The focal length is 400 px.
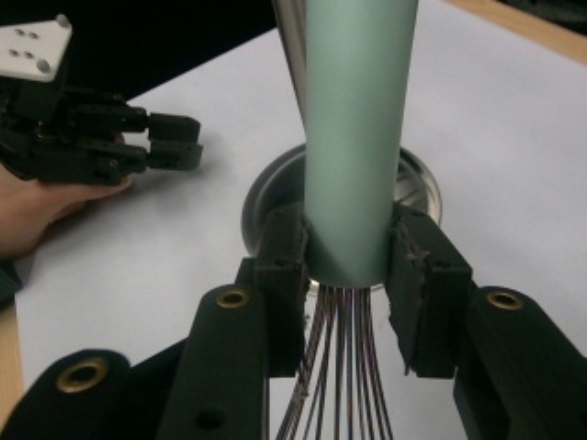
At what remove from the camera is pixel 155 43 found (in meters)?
1.032

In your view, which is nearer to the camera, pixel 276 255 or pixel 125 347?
pixel 276 255

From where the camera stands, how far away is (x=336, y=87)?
8.5 cm

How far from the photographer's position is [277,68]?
41.9 cm

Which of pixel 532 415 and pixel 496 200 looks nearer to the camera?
pixel 532 415

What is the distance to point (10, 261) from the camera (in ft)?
1.091

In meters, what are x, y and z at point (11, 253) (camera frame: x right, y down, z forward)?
(-0.224, 0.027, 0.321)

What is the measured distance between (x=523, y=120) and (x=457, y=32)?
138mm

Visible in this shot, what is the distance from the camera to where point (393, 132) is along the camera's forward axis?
0.090 metres

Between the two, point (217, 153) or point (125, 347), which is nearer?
point (125, 347)

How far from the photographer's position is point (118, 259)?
0.316m

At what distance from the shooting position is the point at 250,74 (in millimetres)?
423

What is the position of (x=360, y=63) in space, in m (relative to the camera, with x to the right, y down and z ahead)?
(0.014, -0.033, 0.083)

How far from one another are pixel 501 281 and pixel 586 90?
19.2 cm

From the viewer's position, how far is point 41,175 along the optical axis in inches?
10.93

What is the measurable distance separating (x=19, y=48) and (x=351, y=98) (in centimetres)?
23.9

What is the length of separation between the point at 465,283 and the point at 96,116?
0.308 m
